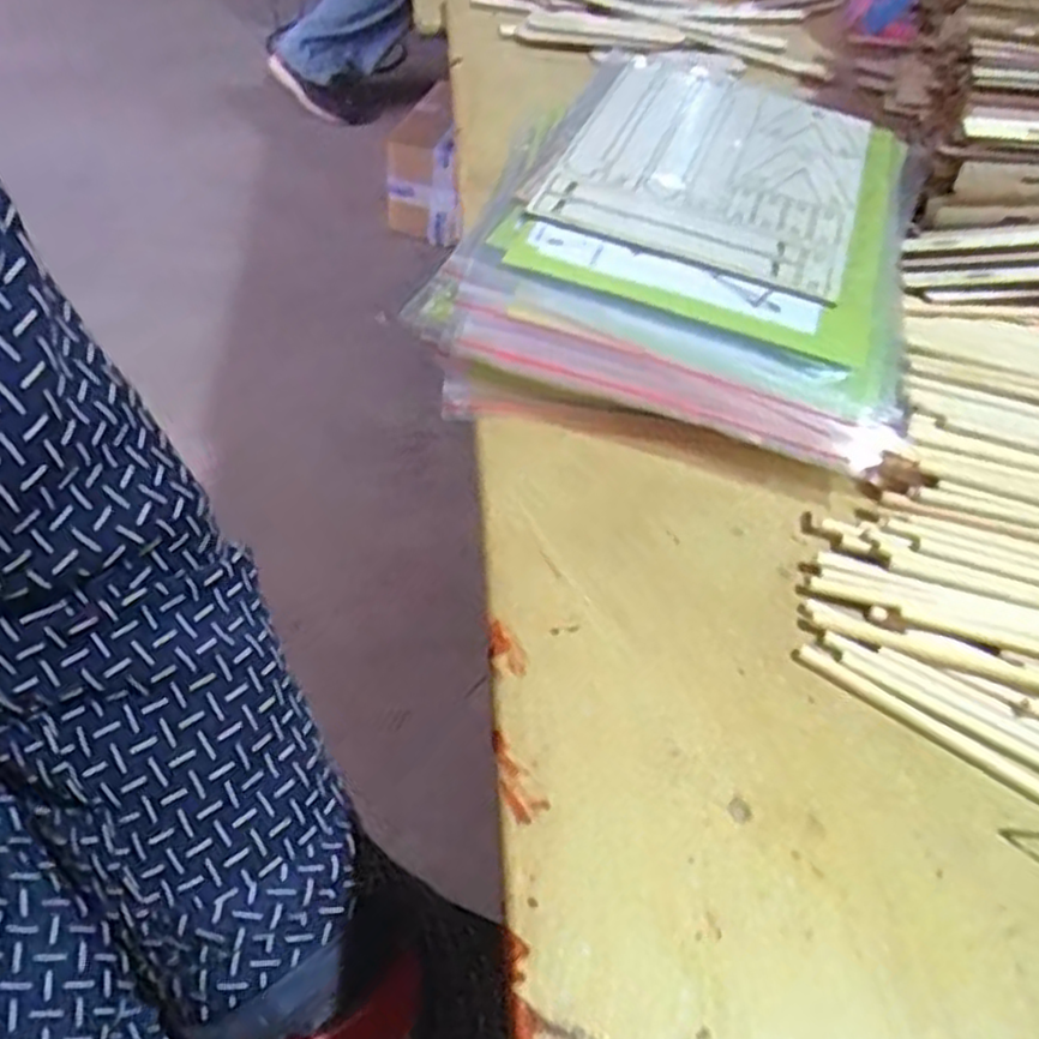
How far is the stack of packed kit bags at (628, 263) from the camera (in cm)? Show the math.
Opposite edges: (409, 301), (901, 444)
Actual size ≈ 23.5 cm
Size in the image = √((901 - 409)² + (444 - 301)²) = 512 px
Focal length ≈ 880 px
Depth = focal length × actual size / size in the image = 880 × 23.5 / 512 = 40.4 cm
